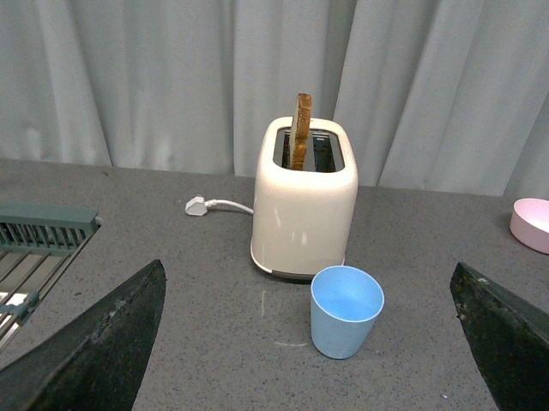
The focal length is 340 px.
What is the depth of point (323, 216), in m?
0.422
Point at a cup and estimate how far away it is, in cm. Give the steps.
Location: (347, 300)
Endpoints: (347, 266), (347, 357)
Span in pixels = 357 - 266 = 91 px
Physical span ≈ 10.1 cm
Depth = focal length * physical span / span in pixels = 340 * 10.1 / 91 = 37.7 cm
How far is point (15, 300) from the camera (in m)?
0.487
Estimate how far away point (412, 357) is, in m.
0.400
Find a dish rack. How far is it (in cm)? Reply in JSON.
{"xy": [43, 237], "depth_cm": 60.1}
